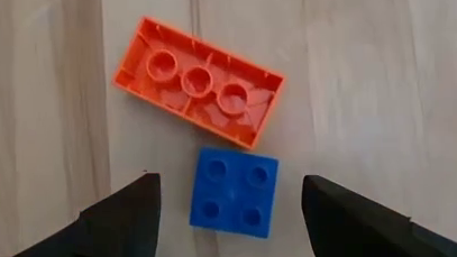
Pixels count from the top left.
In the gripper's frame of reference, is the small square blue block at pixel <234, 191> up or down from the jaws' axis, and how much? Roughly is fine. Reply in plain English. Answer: Jog 2 centimeters down.
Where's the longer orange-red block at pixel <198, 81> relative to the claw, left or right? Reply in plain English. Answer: Left for the longer orange-red block at pixel <198, 81>.
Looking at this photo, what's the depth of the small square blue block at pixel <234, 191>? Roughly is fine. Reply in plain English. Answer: Looks like 14 centimeters.
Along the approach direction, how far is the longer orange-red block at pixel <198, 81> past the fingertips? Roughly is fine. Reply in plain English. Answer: 5 centimeters along the approach axis.
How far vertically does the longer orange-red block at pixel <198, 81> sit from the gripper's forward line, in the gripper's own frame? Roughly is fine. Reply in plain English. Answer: Approximately 2 centimeters up.
